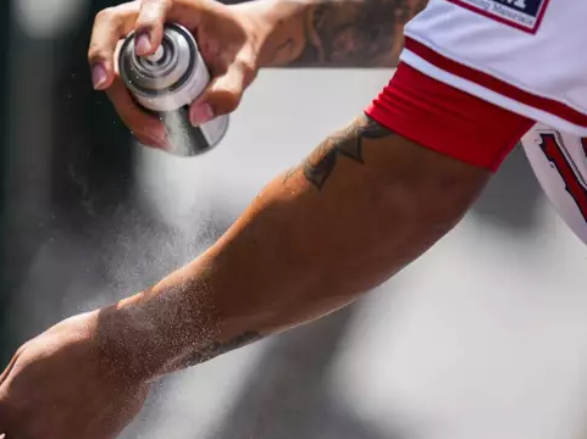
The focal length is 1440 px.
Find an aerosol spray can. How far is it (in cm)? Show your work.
Location: (172, 88)
Opposite edges: (132, 33), (203, 153)
Span in the image = sqrt((203 - 132)^2 + (153 - 33)^2) = 139 px
Real span: about 12.0 cm
Distance = focal length * real span / span in the image = 1440 * 12.0 / 139 = 124.3 cm
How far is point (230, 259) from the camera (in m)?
0.950
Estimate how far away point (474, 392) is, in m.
1.680
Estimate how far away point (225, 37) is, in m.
1.305
